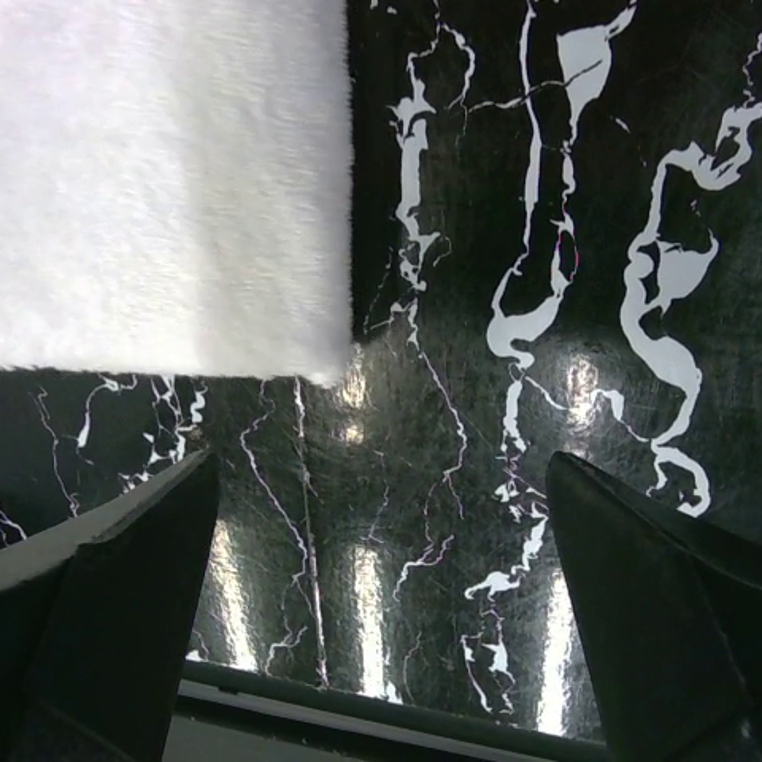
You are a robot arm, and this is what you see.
In this image, the white terry-cloth towel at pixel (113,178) sits on the gripper's left.
The remaining forward travel before the fingers are even with the white terry-cloth towel is 6.9 cm.
